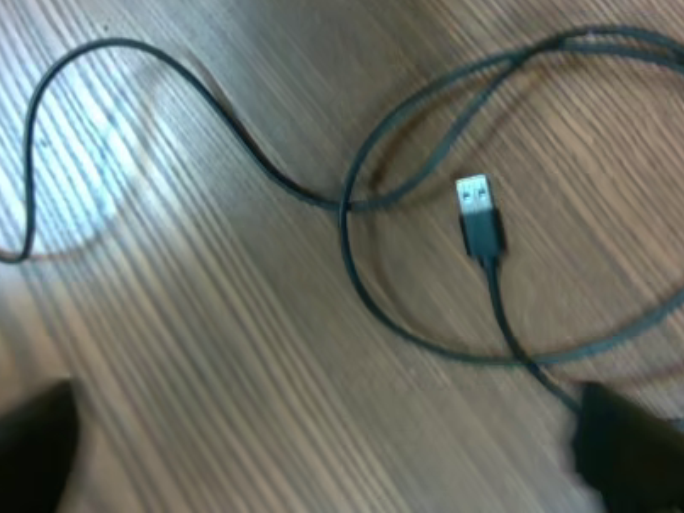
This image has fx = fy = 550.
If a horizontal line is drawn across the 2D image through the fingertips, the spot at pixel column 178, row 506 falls below it.
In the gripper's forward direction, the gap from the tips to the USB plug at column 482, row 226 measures 11.5cm.
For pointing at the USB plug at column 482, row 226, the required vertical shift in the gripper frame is down.
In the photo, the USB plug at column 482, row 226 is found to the right of the gripper.
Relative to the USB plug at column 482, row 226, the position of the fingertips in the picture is lower.
